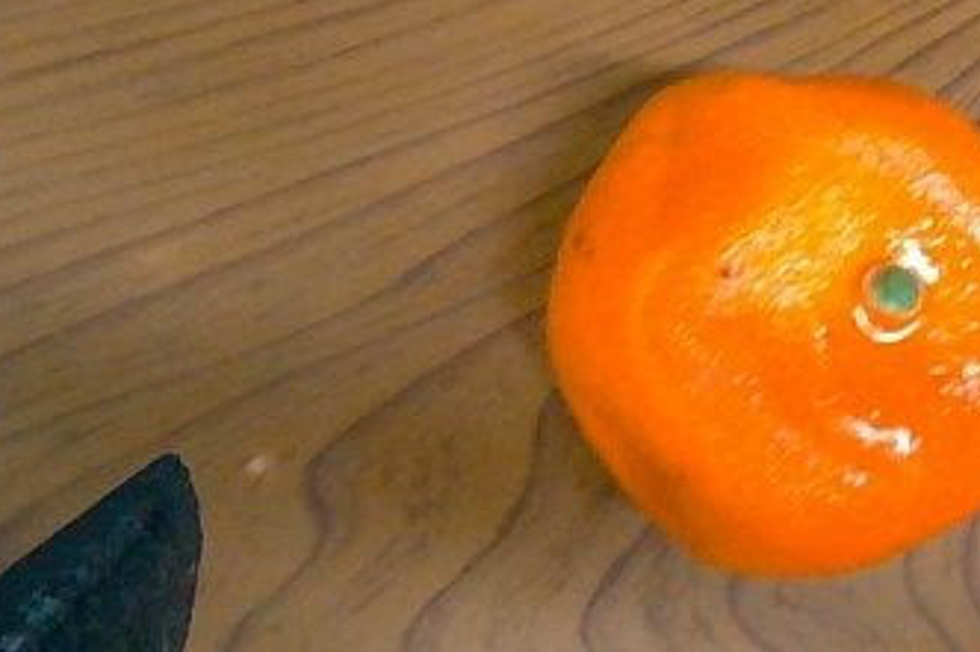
What's the forward offset of the wooden board at pixel (72, 143) from the fingertips along the tool axis in cm?
Approximately 9.0 centimetres.
What's the forward offset of the orange at pixel (804, 302) from the fingertips along the tool axis in cm?
Approximately 4.8 centimetres.
Need the left-right offset of the orange at pixel (804, 302) wrt the fingertips. Report lengths in cm.
Right 1.9 centimetres.
Where is the wooden board at pixel (72, 143) left-right relative to the gripper fingers, and how far in cm?
Left 8.7 centimetres.
